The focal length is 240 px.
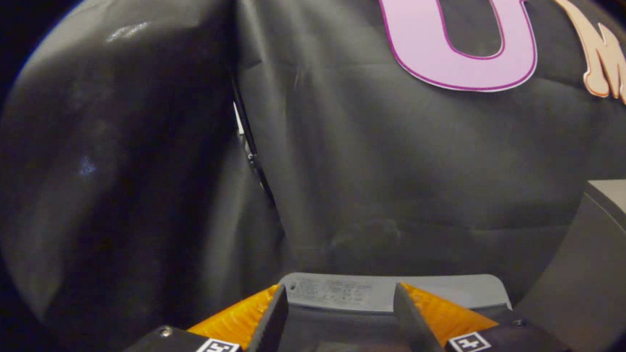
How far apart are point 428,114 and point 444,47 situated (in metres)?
0.093

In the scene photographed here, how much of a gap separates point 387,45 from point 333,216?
10.26 inches

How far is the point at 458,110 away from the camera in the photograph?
22.0cm

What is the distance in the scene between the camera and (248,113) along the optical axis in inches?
11.38

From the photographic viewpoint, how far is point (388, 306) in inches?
9.40

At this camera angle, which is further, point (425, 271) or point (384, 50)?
point (425, 271)

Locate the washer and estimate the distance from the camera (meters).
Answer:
[380, 289], 0.269 meters

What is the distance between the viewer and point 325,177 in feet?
0.986

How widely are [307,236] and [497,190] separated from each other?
273mm

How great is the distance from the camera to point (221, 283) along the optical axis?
0.323 meters

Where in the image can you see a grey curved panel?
(603, 272)

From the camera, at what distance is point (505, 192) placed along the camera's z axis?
0.224m

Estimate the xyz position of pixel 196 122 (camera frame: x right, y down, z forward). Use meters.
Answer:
(-0.158, -0.083, 0.283)

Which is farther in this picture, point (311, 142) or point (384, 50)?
point (311, 142)

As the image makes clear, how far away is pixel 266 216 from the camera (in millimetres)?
329

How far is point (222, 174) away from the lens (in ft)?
1.039

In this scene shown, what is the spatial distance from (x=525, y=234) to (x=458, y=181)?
158 mm

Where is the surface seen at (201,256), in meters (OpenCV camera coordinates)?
(-0.173, 0.134, 0.311)
